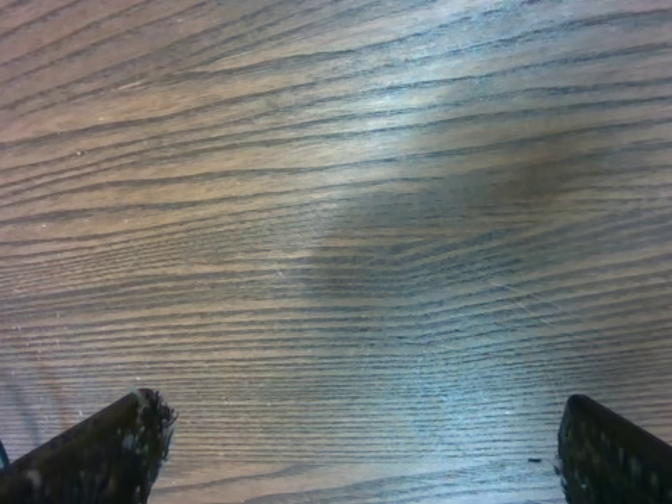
The camera depth at the surface at 83,32 is 17 cm.
From the viewpoint of this photo, the surface at 599,235 is 14 cm away.
Along the camera's viewing axis, the surface at 88,482 is 7 cm out.
From the viewpoint of this photo, the surface at 259,237 is 17 cm away.
In camera coordinates, the surface at 522,465 has a depth of 17 cm.
The distance from the surface at 259,237 to the surface at 88,482 is 11 cm.
As the crow flies, the surface at 174,181 to the surface at 522,465 is 17 cm.
